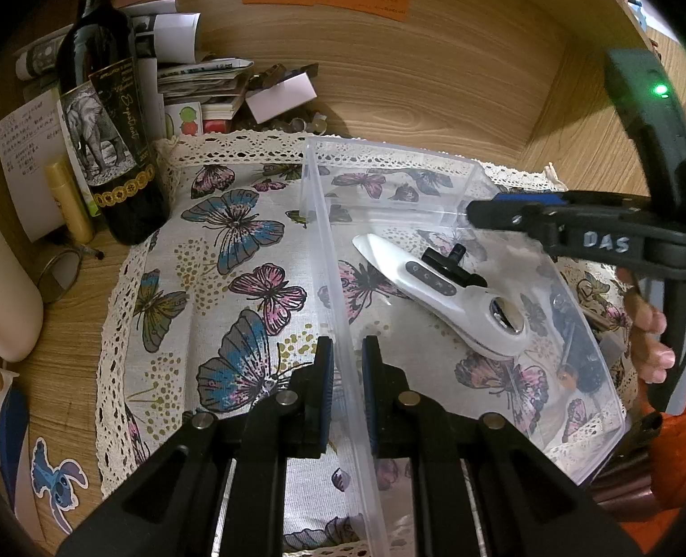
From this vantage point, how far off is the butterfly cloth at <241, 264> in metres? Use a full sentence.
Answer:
The camera is separated from the butterfly cloth at <241, 264> by 0.196 m.
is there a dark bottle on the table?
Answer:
yes, there's a dark bottle with a black and gold label on the left.
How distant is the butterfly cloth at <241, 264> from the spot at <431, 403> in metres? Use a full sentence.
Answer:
The vector from the spot at <431, 403> to the butterfly cloth at <241, 264> has a length of 0.166 m.
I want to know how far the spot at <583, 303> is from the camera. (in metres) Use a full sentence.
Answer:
The spot at <583, 303> is at a depth of 0.237 m.
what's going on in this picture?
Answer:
a gripper is at the edge of a clear plastic bin with a white gadget in it, on a patterned cloth on a cluttered wooden surface, while a hand holds another black device on the right.
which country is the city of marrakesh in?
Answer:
marrakesh is in morocco.
